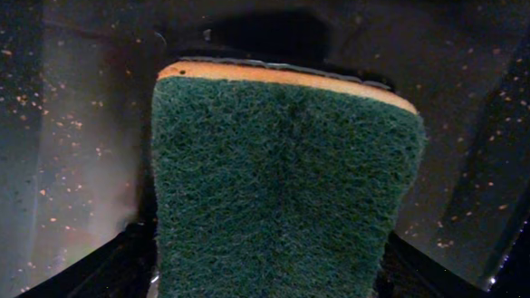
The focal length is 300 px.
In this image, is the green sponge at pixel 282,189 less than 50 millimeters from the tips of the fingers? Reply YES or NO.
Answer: YES.
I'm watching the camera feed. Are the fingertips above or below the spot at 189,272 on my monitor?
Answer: Above.
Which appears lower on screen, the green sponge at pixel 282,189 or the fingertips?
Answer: The fingertips.
